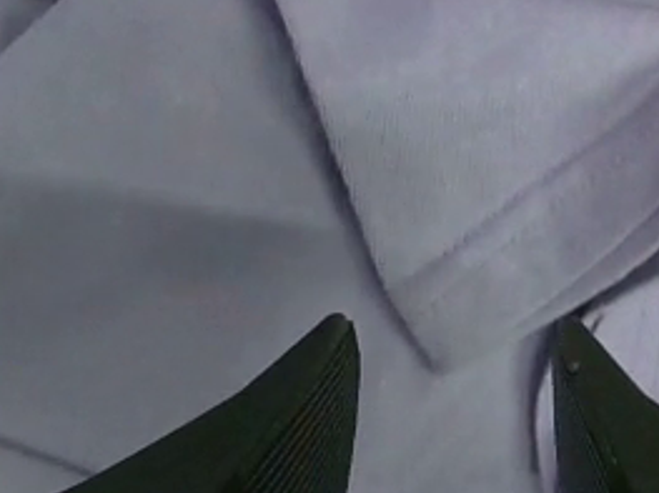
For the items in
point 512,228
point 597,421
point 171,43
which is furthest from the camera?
point 512,228

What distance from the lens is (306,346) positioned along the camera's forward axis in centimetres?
13.5

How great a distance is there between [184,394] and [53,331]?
2.6cm

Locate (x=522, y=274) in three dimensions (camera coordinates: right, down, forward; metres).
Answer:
(0.038, 0.005, 0.189)

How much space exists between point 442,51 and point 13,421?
9.6 centimetres

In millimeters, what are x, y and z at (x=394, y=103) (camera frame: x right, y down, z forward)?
(12, -25, 175)

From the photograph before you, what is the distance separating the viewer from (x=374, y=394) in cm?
19.4

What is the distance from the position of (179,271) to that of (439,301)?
0.05m

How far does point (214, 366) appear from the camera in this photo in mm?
182

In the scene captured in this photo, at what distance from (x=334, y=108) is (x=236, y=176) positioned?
2.0 centimetres

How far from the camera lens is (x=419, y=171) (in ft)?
0.59

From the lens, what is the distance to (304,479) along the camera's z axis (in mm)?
111

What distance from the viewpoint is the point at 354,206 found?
178 mm

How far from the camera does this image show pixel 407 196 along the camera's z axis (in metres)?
0.18

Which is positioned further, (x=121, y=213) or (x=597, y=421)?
(x=121, y=213)

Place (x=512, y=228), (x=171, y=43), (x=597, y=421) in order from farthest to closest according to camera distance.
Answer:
1. (x=512, y=228)
2. (x=171, y=43)
3. (x=597, y=421)

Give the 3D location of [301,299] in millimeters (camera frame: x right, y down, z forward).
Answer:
(-4, 10, 183)

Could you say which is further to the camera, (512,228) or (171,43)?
(512,228)

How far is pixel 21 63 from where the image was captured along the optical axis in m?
0.15

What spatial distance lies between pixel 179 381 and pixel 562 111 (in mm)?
88

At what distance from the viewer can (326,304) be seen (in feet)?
0.61

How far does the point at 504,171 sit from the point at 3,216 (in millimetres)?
87
